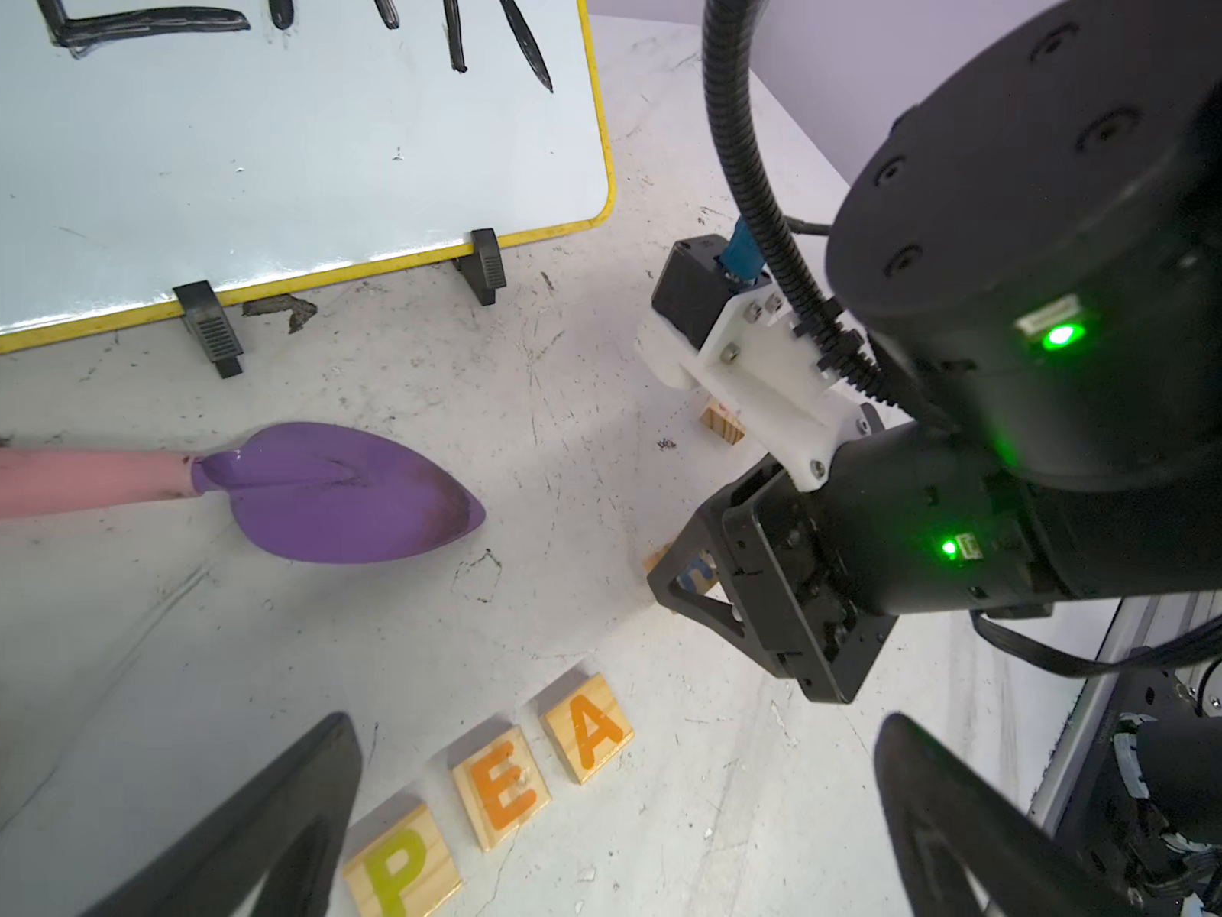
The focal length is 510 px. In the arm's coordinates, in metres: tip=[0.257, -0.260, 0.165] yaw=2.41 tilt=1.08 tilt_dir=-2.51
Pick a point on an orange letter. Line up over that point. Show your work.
Orange letter: at (491, 785)
Spot straight below the gripper: (501, 778)
Gap right in the picture ≈ -0.004 m
Gap up in the picture ≈ -0.002 m
Picture right, in the arm's axes = (cos(yaw), sin(yaw)) = (cos(2.41), sin(2.41)) = (-0.744, 0.668)
Picture up, in the arm's axes = (-sin(yaw), cos(yaw)) = (-0.668, -0.744)
Move = gap right * picture right + gap up * picture up = -0.004 * (-0.744, 0.668) + (-0.002) * (-0.668, -0.744) = (0.004, -0.001) m
New position = tip + move = (0.257, -0.260) + (0.004, -0.001) = (0.261, -0.261) m
Length of the move = sqrt(0.004^2 + (-0.001)^2) = 0.004 m
Lined up before the move (within 0.02 m)? 0.004 < 0.02, so yes
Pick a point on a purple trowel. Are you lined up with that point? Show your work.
Purple trowel: at (338, 494)
Spot straight below the gripper: (501, 778)
Gap right in the picture ≈ -0.082 m
Gap up in the picture ≈ 0.093 m
Picture right, in the arm's axes = (cos(yaw), sin(yaw)) = (cos(2.41), sin(2.41)) = (-0.744, 0.668)
Picture up, in the arm's axes = (-sin(yaw), cos(yaw)) = (-0.668, -0.744)
Move = gap right * picture right + gap up * picture up = -0.082 * (-0.744, 0.668) + 0.093 * (-0.668, -0.744) = (-0.001, -0.124) m
New position = tip + move = (0.257, -0.260) + (-0.001, -0.124) = (0.256, -0.384) m
Length of the move = sqrt((-0.001)^2 + (-0.124)^2) = 0.124 m
Lined up (within 0.02 m)? 0.124 >= 0.02, so no
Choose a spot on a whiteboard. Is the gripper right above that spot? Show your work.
Whiteboard: at (241, 160)
Spot straight below the gripper: (501, 778)
Gap right in the picture ≈ -0.152 m
Gap up in the picture ≈ 0.218 m
Picture right, in the arm's axes = (cos(yaw), sin(yaw)) = (cos(2.41), sin(2.41)) = (-0.744, 0.668)
Picture up, in the arm's axes = (-sin(yaw), cos(yaw)) = (-0.668, -0.744)
Move = gap right * picture right + gap up * picture up = -0.152 * (-0.744, 0.668) + 0.218 * (-0.668, -0.744) = (-0.033, -0.264) m
New position = tip + move = (0.257, -0.260) + (-0.033, -0.264) = (0.224, -0.524) m
Length of the move = sqrt((-0.033)^2 + (-0.264)^2) = 0.266 m
Lined up (within 0.02 m)? 0.266 >= 0.02, so no
